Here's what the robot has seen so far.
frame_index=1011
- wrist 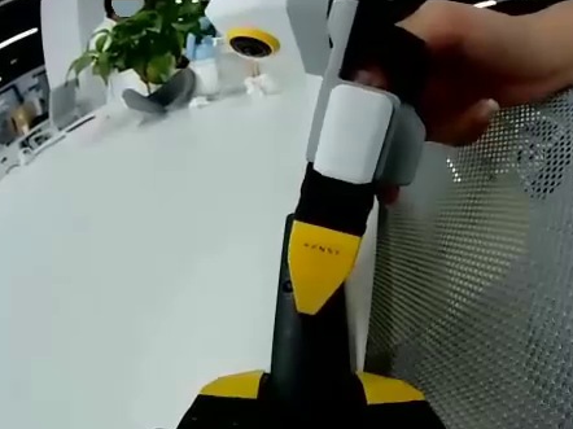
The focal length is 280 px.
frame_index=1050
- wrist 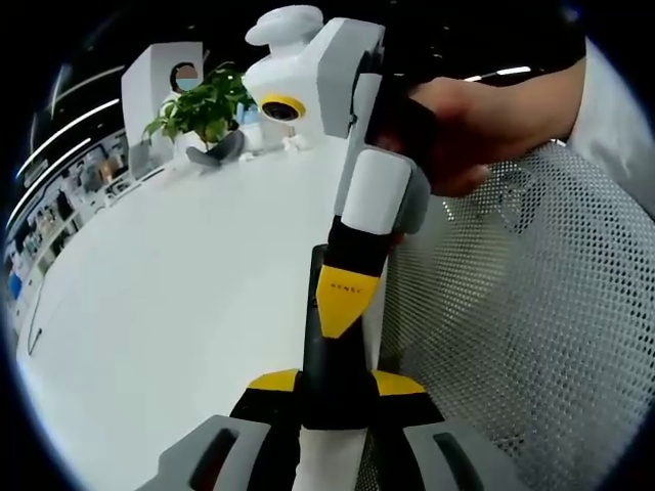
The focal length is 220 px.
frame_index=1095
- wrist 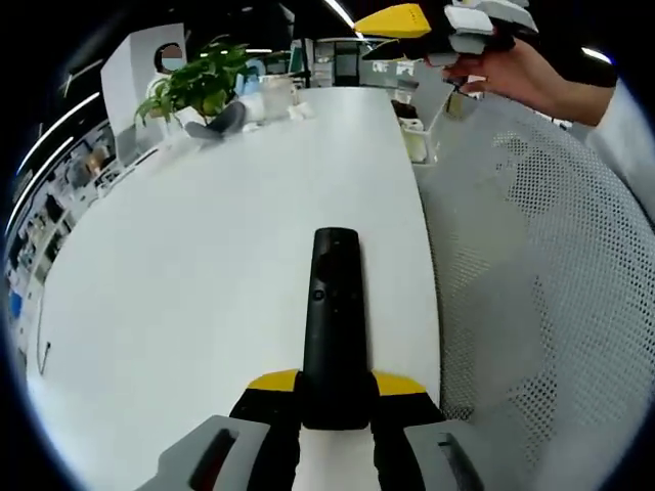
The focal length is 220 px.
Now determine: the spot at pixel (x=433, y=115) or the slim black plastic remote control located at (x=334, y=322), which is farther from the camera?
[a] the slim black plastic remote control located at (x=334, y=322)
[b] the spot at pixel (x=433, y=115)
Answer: b
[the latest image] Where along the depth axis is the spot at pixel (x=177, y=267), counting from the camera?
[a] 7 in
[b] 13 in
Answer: a
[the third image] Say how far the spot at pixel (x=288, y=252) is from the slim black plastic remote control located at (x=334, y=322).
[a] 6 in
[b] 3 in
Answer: b
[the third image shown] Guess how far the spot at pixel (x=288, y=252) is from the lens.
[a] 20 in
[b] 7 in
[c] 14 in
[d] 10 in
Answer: b
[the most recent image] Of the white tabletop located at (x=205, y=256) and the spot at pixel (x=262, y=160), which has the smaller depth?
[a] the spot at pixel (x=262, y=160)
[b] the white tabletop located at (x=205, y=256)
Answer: b
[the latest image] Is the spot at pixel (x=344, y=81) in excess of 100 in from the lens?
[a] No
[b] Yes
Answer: b
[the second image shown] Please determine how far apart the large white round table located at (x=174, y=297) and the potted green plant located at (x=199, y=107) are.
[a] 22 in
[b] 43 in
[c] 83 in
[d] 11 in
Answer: a
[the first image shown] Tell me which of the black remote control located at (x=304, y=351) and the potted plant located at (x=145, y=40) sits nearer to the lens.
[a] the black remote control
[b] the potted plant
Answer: a
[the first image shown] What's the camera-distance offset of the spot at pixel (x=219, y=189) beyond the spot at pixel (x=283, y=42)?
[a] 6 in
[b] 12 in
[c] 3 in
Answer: a
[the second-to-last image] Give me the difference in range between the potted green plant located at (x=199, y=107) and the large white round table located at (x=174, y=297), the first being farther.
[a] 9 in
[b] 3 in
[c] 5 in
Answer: a
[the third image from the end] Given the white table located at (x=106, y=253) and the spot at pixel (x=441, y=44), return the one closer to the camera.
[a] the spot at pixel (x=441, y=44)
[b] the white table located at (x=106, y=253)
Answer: a
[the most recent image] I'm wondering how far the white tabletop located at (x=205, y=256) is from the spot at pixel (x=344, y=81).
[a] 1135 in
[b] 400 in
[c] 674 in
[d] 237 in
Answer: d
